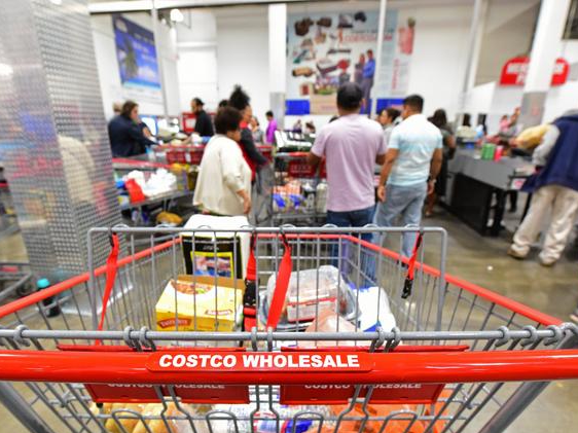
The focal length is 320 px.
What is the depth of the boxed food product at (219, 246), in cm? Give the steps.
Edges: (182, 245), (250, 245)
Actual size ≈ 30.4 cm
Size in the image = 250 − 182 = 68 px
Depth = focal length × actual size / size in the image = 320 × 30.4 / 68 = 143.1 cm
